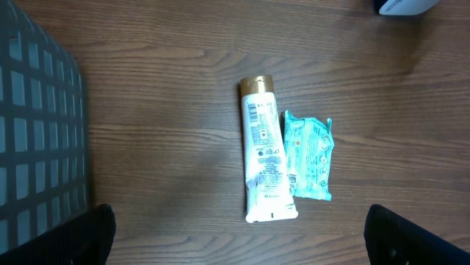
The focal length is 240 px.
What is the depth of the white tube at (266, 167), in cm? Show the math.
Physical size ≈ 20.6 cm
Edge pixels: (257, 77), (272, 219)
Apparent size = √((272 - 257)² + (219 - 77)²) = 143 px
Depth = focal length × physical size / apparent size = 240 × 20.6 / 143 = 34.6 cm
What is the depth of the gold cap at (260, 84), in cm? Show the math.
Physical size ≈ 4.6 cm
Edge pixels: (240, 87), (272, 83)
Apparent size = √((272 - 240)² + (87 - 83)²) = 32 px
Depth = focal length × physical size / apparent size = 240 × 4.6 / 32 = 34.5 cm
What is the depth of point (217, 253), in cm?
36.1
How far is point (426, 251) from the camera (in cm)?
6.2
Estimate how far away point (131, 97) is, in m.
0.352
